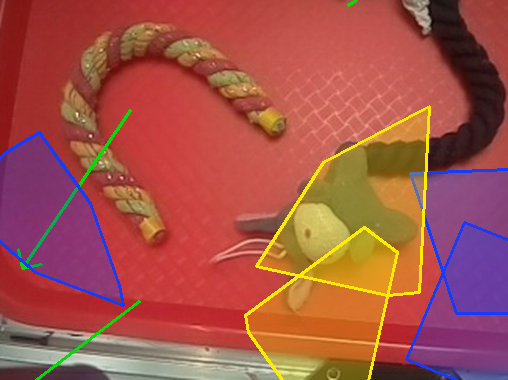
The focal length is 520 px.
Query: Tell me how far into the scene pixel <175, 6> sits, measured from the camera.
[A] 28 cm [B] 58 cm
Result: [A] 28 cm
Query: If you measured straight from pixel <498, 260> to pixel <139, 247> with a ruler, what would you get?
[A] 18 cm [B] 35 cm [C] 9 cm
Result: [A] 18 cm
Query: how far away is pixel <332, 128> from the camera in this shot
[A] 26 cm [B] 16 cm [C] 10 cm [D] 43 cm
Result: [A] 26 cm
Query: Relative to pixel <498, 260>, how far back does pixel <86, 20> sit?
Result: 4 cm.
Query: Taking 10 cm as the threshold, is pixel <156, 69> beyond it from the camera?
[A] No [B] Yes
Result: [B] Yes
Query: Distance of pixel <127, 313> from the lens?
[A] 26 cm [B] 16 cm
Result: [A] 26 cm
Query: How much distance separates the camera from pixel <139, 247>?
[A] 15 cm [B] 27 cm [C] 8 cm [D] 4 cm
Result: [B] 27 cm
